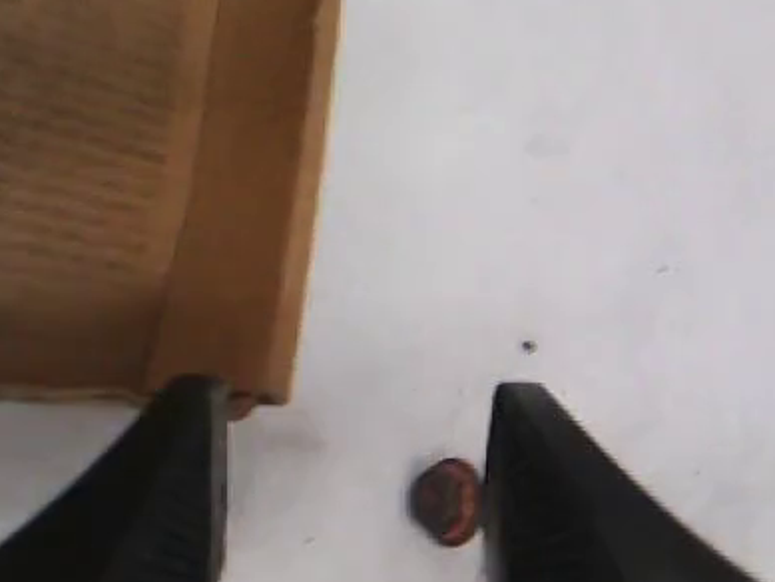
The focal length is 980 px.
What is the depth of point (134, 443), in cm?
9.6
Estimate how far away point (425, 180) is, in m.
0.269
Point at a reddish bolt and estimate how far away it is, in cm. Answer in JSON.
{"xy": [441, 497], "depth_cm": 23.9}
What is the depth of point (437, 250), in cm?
26.7
